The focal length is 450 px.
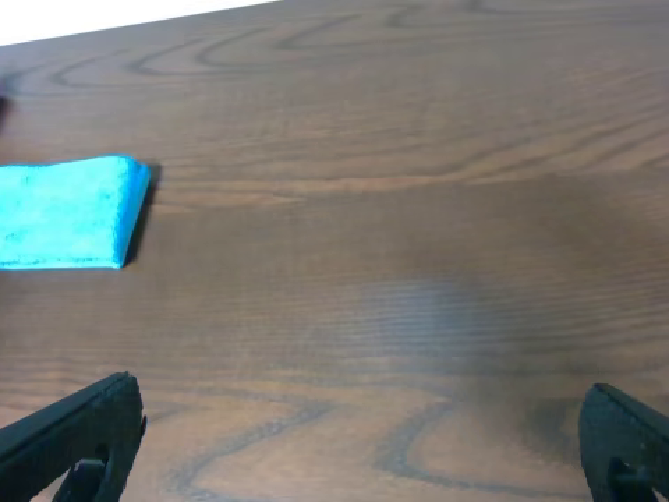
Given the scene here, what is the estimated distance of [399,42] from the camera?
49.6 cm

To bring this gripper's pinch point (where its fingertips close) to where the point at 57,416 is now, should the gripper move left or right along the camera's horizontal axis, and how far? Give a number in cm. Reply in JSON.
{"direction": "left", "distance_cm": 5.0}

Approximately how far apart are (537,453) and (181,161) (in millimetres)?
399

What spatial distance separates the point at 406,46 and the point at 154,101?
0.958ft

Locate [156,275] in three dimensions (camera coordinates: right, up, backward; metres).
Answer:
(-0.150, -0.021, -0.391)

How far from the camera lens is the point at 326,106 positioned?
1.516ft

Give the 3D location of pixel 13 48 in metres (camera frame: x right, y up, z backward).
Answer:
(-0.457, 0.289, -0.663)

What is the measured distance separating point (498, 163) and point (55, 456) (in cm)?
37.4

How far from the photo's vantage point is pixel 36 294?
1.335ft

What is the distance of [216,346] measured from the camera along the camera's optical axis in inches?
13.51

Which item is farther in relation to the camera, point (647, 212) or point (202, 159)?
point (202, 159)

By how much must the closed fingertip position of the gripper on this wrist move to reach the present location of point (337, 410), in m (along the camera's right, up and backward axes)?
(-0.002, -0.071, -0.204)

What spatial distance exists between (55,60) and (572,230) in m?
0.67

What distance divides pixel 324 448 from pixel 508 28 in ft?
1.49

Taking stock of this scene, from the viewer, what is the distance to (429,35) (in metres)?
0.49

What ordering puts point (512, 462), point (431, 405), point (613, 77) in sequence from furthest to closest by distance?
point (613, 77)
point (431, 405)
point (512, 462)

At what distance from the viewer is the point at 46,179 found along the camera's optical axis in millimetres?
427

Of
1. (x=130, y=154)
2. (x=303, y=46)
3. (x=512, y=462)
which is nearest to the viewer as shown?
(x=512, y=462)

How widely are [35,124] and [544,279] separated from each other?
0.58 m

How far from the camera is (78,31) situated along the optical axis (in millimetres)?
655

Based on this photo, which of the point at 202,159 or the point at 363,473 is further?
the point at 202,159

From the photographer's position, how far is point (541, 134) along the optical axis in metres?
0.39

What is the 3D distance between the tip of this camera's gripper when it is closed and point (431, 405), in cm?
21.3

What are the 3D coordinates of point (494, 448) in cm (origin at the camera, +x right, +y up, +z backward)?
(9.7, -11.9, -26.8)

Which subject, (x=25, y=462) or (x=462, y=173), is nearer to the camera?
(x=25, y=462)

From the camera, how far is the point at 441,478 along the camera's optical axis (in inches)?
10.45

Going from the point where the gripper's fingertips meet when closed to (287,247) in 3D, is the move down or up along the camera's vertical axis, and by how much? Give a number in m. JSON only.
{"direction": "up", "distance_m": 0.037}
